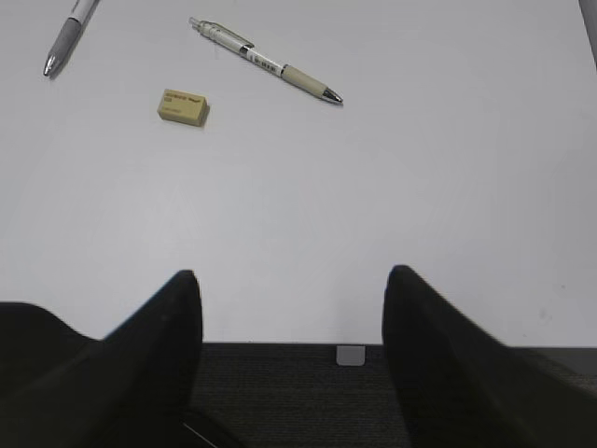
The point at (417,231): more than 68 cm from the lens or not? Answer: nope
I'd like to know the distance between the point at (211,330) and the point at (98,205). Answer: about 12.2 cm
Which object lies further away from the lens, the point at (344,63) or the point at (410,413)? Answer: the point at (344,63)
